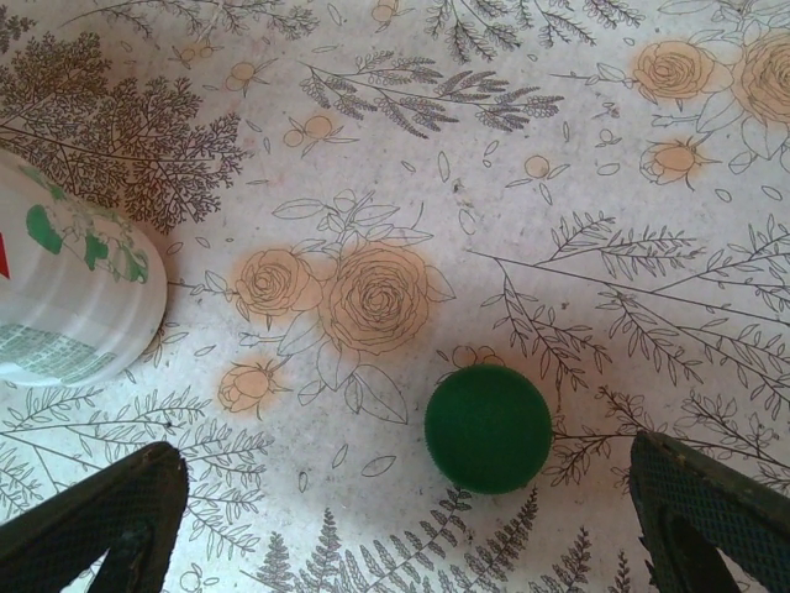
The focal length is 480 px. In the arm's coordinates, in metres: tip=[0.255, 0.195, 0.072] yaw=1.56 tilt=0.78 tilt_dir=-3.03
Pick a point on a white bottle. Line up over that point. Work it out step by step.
White bottle: pixel (83, 281)
Where the gripper would land: (429, 457)
Error right in the image ≈ -0.101 m
Error up in the image ≈ 0.053 m
Image right, in the arm's axes = (cos(yaw), sin(yaw)) = (cos(1.56), sin(1.56)) = (0.011, 1.000)
Image up, in the arm's axes = (-sin(yaw), cos(yaw)) = (-1.000, 0.011)
Move = error right * image right + error up * image up = -0.101 * (0.011, 1.000) + 0.053 * (-1.000, 0.011) = (-0.054, -0.100) m
Goal = tip + move = (0.255, 0.195) + (-0.054, -0.100) = (0.201, 0.095) m
Distance to move = sqrt((-0.054)^2 + (-0.100)^2) = 0.114 m
Lined up before the move (within 0.02 m)? 0.114 >= 0.02, so no
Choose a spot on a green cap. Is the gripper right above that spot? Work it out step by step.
Green cap: pixel (486, 416)
Where the gripper would land: (429, 457)
Error right in the image ≈ 0.019 m
Error up in the image ≈ 0.012 m
Image right, in the arm's axes = (cos(yaw), sin(yaw)) = (cos(1.56), sin(1.56)) = (0.011, 1.000)
Image up, in the arm's axes = (-sin(yaw), cos(yaw)) = (-1.000, 0.011)
Move = error right * image right + error up * image up = 0.019 * (0.011, 1.000) + 0.012 * (-1.000, 0.011) = (-0.012, 0.019) m
Goal = tip + move = (0.255, 0.195) + (-0.012, 0.019) = (0.243, 0.214) m
Distance to move = sqrt((-0.012)^2 + 0.019^2) = 0.022 m
Lined up (within 0.02 m)? 0.022 >= 0.02, so no
